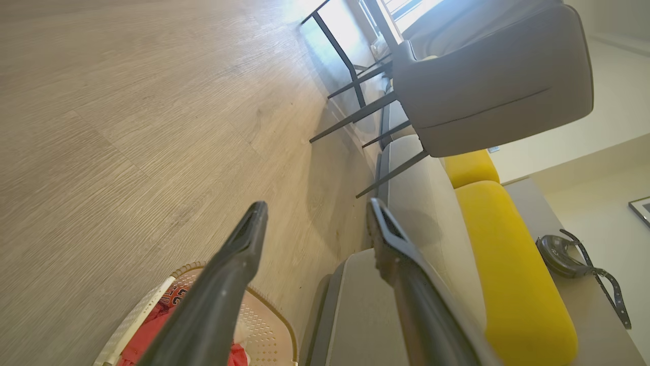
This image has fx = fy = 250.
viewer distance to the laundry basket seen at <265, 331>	50.1 cm
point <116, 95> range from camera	54.9 cm
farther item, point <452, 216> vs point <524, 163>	point <524, 163>
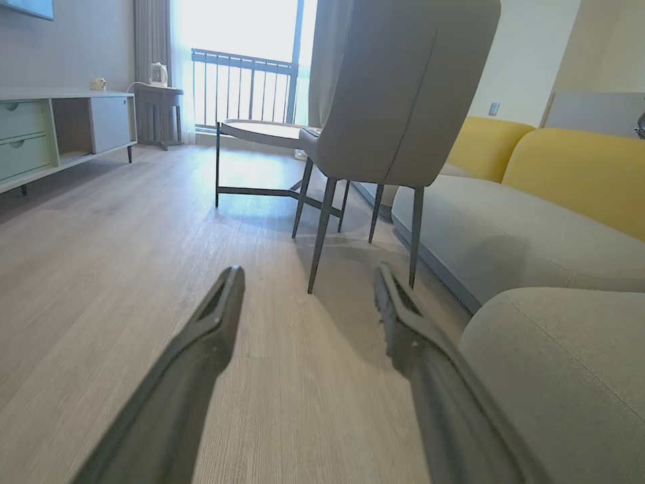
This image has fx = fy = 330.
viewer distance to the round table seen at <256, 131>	152.1 cm
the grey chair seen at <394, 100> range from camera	91.2 cm
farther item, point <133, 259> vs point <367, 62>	point <133, 259>
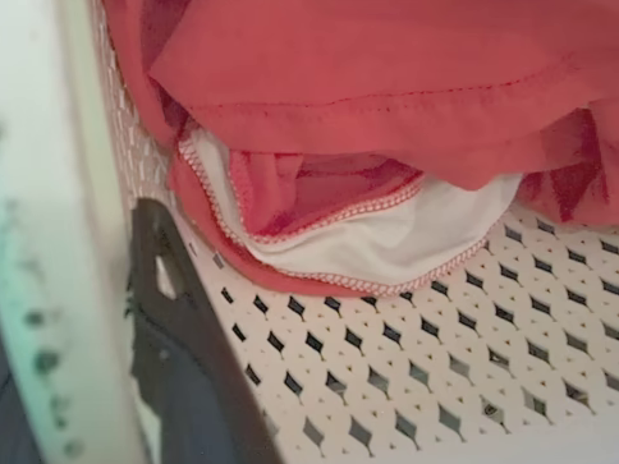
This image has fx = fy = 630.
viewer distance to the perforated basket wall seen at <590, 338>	22.5 cm
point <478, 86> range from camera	18.0 cm
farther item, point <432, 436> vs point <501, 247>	point <501, 247>
